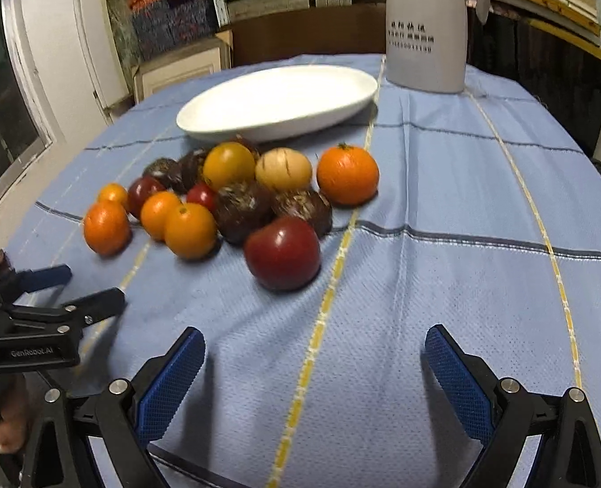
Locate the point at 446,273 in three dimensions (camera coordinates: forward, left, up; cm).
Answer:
(14.4, -8.6, -1.7)

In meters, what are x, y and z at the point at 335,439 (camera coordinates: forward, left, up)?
(0.097, -0.014, -0.085)

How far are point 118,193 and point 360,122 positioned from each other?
0.881ft

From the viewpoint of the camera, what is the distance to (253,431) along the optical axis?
0.341 ft

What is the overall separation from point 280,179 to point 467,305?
0.14m

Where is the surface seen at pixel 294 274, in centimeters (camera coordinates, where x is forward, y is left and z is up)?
(13.7, 0.3, -1.5)

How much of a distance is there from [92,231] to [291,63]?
562 millimetres

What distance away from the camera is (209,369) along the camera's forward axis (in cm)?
12.8

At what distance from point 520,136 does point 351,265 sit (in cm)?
29.1

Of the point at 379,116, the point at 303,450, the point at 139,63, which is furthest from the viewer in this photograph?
the point at 139,63

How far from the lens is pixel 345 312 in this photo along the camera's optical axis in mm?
140

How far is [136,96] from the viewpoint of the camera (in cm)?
118.2

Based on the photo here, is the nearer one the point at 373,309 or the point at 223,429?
the point at 223,429

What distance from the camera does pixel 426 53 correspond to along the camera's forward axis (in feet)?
0.99

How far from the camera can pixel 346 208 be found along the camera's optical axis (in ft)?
0.63

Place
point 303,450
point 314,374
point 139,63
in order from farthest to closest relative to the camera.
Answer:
1. point 139,63
2. point 314,374
3. point 303,450

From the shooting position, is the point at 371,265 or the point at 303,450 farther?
the point at 371,265

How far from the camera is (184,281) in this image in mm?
171

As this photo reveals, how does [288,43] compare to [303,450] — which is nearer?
[303,450]

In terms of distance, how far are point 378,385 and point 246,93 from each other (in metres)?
0.42

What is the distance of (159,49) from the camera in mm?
1122

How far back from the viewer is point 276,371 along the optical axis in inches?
4.87

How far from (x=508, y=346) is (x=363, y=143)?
21.8 cm
